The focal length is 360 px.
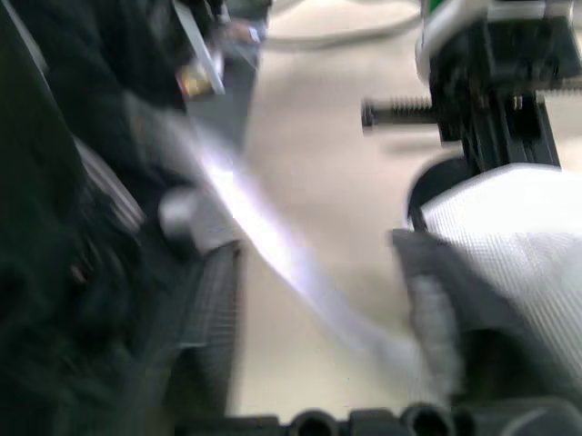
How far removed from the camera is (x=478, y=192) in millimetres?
123

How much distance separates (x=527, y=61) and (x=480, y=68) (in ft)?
0.047

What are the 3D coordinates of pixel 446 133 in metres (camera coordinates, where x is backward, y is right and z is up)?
(-0.158, 0.068, 0.038)

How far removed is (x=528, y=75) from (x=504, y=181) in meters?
0.037

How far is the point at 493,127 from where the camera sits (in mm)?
135

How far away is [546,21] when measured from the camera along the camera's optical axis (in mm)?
119

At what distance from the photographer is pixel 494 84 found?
0.125 meters

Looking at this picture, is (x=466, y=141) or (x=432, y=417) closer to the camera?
(x=432, y=417)

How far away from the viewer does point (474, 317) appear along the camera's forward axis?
0.214 ft

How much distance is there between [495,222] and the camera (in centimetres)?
11.2

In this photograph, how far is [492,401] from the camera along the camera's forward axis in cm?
6.5

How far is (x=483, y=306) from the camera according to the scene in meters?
0.067

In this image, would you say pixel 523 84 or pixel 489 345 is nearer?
pixel 489 345

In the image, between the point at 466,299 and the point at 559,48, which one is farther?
the point at 559,48

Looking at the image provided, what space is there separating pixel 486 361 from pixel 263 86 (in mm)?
296

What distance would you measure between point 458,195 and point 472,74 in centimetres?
4.7

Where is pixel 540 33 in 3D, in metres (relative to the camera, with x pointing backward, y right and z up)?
(-0.119, 0.084, 0.063)
